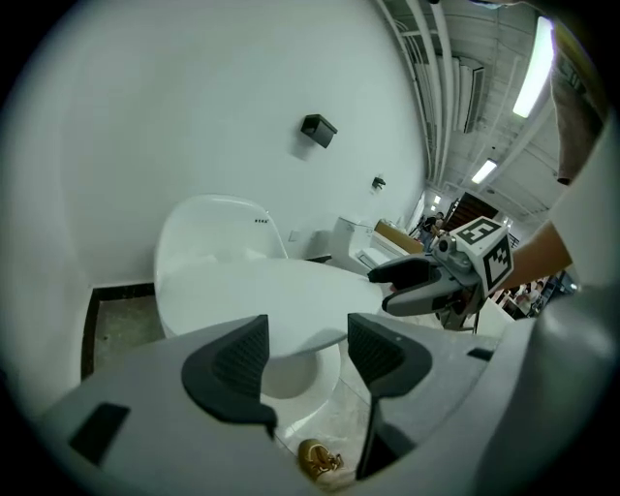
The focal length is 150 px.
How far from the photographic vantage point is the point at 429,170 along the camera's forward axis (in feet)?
10.34

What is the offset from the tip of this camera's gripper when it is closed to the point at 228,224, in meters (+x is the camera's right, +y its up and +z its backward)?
(-0.257, 0.116, -0.301)

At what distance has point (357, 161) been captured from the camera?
44.90 inches

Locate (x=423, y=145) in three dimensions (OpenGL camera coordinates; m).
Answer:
(2.420, 2.098, -2.258)

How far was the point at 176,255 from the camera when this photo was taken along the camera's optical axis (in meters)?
0.30

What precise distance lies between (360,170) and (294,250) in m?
0.96

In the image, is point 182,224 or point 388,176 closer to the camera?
point 182,224

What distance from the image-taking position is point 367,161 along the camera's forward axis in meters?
1.24

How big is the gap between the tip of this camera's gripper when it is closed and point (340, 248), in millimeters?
1009

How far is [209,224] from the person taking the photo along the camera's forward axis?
0.37 m

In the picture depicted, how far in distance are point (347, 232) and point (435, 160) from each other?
3704 millimetres

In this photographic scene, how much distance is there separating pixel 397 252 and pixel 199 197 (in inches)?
70.27

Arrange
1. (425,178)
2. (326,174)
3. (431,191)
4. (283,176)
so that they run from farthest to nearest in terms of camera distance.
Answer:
(431,191) > (425,178) > (326,174) > (283,176)

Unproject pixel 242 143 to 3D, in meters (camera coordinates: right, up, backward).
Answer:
(-0.297, 0.449, -0.540)

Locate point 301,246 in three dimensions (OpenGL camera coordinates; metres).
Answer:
(-0.066, -0.016, -1.234)

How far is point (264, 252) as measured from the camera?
0.52 m

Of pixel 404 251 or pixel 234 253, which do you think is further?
pixel 404 251

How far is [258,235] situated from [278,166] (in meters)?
0.45

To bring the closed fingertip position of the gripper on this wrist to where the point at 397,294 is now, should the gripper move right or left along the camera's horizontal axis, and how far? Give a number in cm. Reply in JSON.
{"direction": "right", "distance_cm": 9.9}

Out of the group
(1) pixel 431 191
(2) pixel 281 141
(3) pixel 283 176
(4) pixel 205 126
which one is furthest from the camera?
(1) pixel 431 191

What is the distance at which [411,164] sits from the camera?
216.8 cm

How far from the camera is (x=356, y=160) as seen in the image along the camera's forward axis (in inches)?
44.22

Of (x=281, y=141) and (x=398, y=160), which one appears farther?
(x=398, y=160)

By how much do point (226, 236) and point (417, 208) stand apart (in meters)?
6.36

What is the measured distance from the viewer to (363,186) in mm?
1418

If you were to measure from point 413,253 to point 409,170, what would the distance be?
1.57m
